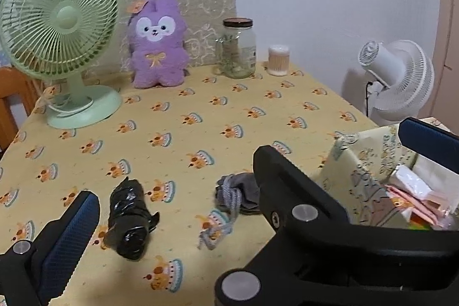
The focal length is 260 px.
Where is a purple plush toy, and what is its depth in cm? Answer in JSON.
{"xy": [157, 48], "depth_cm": 55.7}
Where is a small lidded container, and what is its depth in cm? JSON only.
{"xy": [278, 60], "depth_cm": 61.1}
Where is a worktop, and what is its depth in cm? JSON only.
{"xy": [192, 132], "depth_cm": 42.6}
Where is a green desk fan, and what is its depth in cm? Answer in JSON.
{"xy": [58, 35], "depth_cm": 33.7}
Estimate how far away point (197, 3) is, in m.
0.623
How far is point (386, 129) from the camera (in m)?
0.226
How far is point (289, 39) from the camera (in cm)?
71.9
